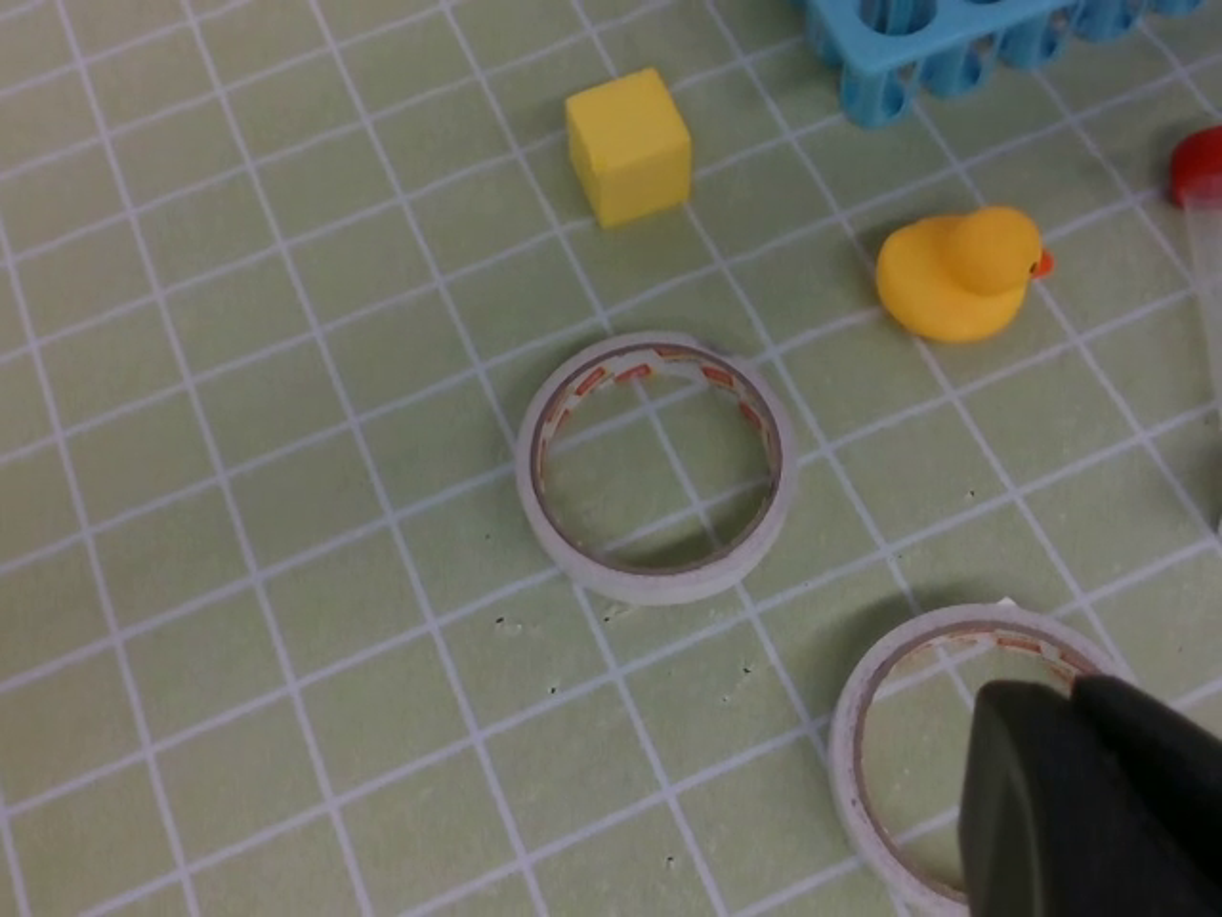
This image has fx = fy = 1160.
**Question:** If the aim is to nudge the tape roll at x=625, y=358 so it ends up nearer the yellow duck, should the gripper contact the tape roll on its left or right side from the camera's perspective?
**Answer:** Left.

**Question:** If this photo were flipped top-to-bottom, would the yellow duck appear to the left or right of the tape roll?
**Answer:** Right.

